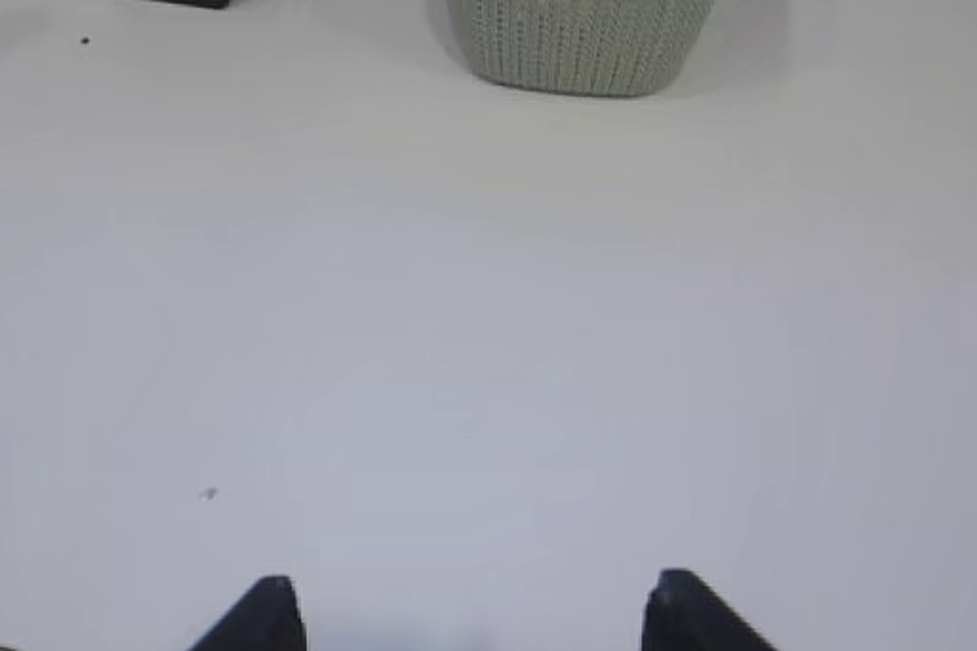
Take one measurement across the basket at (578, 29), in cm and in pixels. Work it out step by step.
True size ≈ 12.8 cm
Edges: (456, 40), (696, 40)
Size in the image = 696 - 456 = 240 px
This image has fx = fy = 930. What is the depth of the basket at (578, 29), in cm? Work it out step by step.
Distance = focal length × true size / size in the image = 930 × 12.8 / 240 = 49.6 cm
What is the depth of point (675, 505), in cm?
38.6
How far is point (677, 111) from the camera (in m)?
0.515
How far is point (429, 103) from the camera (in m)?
0.516
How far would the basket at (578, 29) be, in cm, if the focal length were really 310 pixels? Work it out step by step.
Distance = focal length × true size / size in the image = 310 × 12.8 / 240 = 16.5 cm
